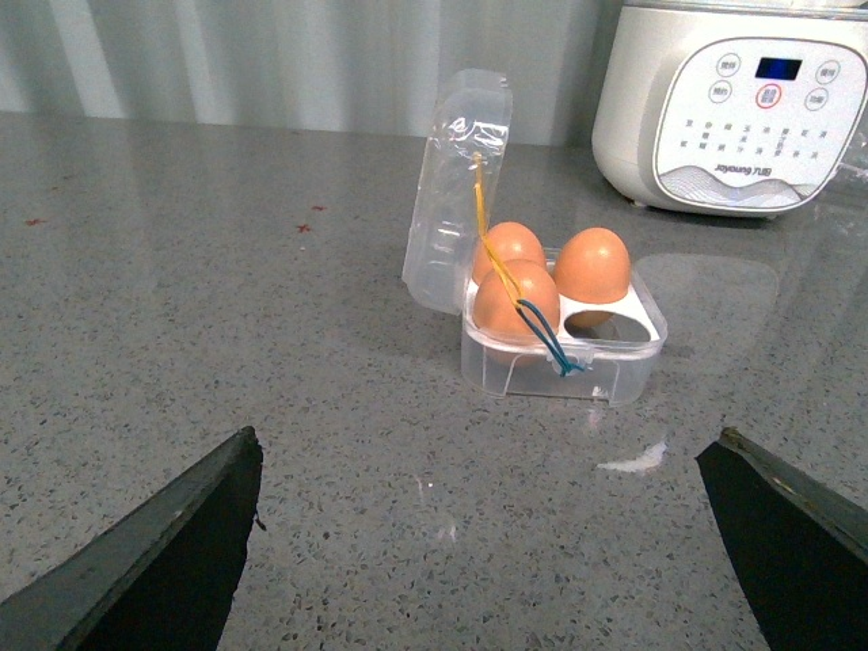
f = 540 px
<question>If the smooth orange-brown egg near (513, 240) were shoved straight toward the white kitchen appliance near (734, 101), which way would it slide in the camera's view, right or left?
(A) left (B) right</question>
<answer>(B)</answer>
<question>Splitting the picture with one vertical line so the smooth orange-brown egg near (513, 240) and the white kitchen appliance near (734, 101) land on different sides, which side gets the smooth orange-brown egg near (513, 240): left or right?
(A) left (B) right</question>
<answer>(A)</answer>
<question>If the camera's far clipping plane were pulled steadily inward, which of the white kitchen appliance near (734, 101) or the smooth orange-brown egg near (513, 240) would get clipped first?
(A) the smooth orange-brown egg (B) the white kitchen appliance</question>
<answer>(B)</answer>
